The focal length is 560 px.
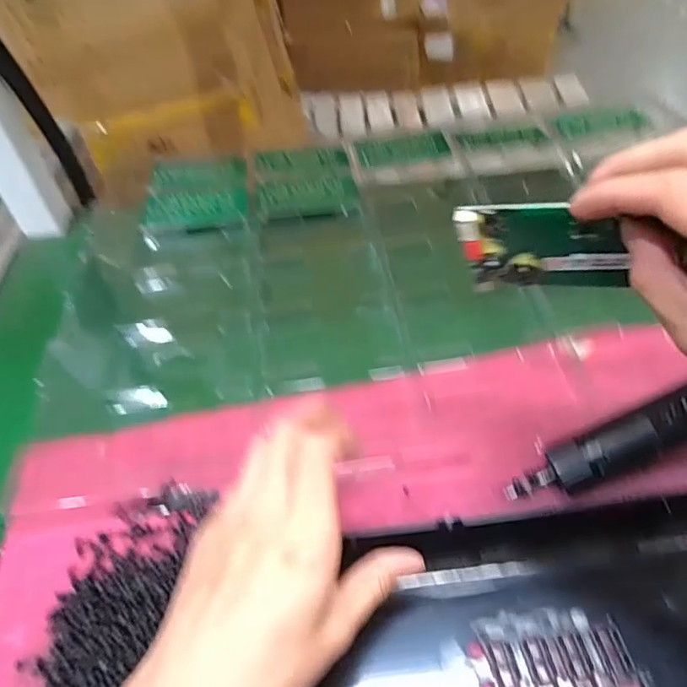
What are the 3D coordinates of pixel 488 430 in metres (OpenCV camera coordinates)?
(0.100, 0.060, 0.383)

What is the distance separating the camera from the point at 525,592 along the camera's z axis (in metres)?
0.32

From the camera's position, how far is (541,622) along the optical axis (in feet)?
1.00

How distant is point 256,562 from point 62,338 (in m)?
0.30

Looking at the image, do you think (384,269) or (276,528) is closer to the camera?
(276,528)

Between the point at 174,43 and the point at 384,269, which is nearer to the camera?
the point at 384,269

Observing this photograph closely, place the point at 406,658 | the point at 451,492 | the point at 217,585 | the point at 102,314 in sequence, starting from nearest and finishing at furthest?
the point at 217,585 → the point at 406,658 → the point at 451,492 → the point at 102,314

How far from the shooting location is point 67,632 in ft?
1.02

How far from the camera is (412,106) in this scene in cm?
195.0

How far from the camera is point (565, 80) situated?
2022 millimetres

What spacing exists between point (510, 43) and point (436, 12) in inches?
11.45

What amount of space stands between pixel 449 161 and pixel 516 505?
1.327 ft

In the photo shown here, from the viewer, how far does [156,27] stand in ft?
2.81

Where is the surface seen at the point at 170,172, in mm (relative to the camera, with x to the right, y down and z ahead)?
(-192, -190, 618)

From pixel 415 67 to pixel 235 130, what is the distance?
4.721ft

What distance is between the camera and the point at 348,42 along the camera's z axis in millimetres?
2088

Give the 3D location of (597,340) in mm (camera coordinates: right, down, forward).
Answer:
(195, -2, 427)

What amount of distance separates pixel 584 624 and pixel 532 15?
215.2 cm

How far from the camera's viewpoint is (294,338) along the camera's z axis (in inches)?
18.01

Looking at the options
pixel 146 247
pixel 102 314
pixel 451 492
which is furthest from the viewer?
pixel 146 247

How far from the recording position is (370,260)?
0.51m

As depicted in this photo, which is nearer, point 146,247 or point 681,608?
point 681,608

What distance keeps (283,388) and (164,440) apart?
94mm
